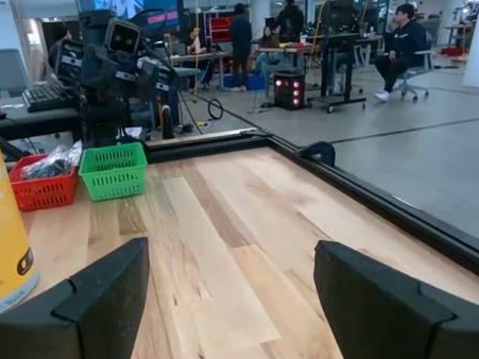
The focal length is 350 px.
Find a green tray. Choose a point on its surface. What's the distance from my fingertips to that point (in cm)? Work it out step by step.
Where the fingertips would meet: pixel (232, 250), depth ≈ 10.9 cm
Green tray: pixel (112, 172), depth ≈ 57.5 cm
Ahead = object depth - fingertip depth = 57.5 - 10.9 = 46.6 cm
Right of the fingertips ≈ -15.5 cm
Down from the fingertips ≈ -5.0 cm
Total distance = √(ahead² + right² + down²) = √(46.6² + (-15.5)² + (-5.0)²) = 49.4 cm
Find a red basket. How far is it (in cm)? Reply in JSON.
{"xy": [44, 193], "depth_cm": 57.1}
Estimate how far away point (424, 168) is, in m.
2.848
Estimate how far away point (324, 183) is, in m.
0.602
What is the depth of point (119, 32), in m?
0.539
